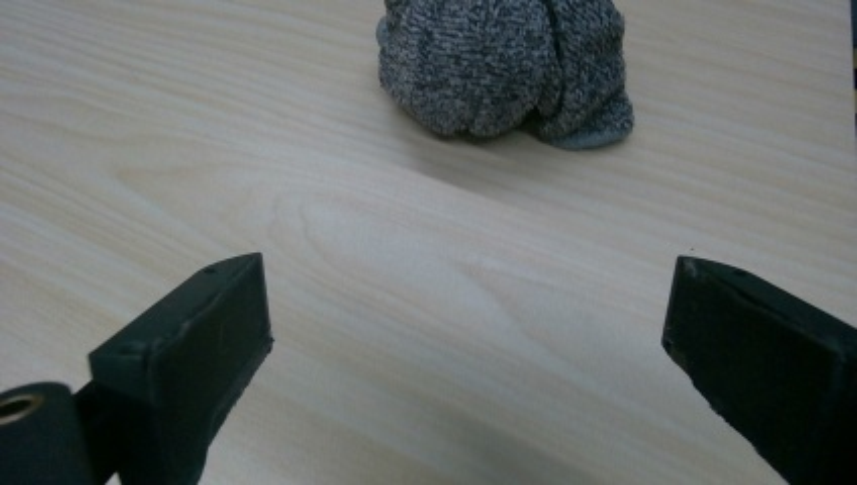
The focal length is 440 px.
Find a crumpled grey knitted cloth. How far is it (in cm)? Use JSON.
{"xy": [506, 67], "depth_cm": 15.8}
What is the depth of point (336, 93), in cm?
21.8
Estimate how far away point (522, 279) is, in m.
0.17
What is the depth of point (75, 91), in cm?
22.2
